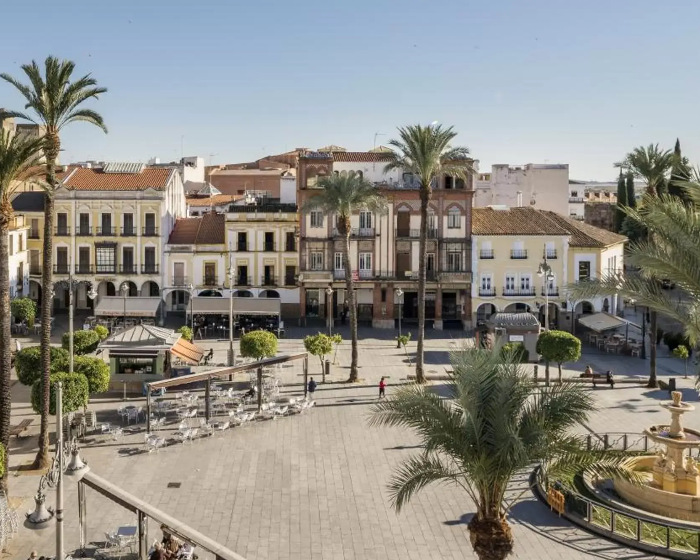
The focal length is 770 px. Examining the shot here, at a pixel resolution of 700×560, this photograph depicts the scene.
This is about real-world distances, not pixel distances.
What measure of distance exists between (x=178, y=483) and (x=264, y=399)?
1078 centimetres

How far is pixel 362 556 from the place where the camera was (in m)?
20.0

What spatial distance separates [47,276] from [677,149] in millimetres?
63122

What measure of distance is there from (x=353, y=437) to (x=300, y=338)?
71.5 ft

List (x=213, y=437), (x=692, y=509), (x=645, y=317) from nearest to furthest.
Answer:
(x=692, y=509)
(x=213, y=437)
(x=645, y=317)

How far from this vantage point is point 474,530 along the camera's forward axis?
11.6 meters

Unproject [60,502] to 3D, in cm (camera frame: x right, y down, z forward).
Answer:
(-443, 340, 1144)

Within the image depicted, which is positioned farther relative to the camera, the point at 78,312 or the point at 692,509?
the point at 78,312

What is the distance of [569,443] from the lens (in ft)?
38.0

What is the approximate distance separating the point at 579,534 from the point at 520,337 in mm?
25903

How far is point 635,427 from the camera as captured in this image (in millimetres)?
32607

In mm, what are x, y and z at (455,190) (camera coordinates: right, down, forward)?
(7541, -6496, 56759)

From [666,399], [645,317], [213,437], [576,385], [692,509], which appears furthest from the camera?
[645,317]

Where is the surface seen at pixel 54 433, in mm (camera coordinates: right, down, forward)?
(-11784, 6127, 29801)

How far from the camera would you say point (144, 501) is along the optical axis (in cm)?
2078

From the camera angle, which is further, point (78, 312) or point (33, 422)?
point (78, 312)

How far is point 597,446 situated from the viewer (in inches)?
483

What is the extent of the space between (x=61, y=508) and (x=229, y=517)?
9.88 meters

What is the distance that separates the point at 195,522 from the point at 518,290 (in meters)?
40.2

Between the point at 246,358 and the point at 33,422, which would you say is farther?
the point at 246,358

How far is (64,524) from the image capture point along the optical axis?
20.9 meters

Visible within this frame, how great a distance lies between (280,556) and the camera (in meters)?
19.6

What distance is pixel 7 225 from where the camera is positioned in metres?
23.8
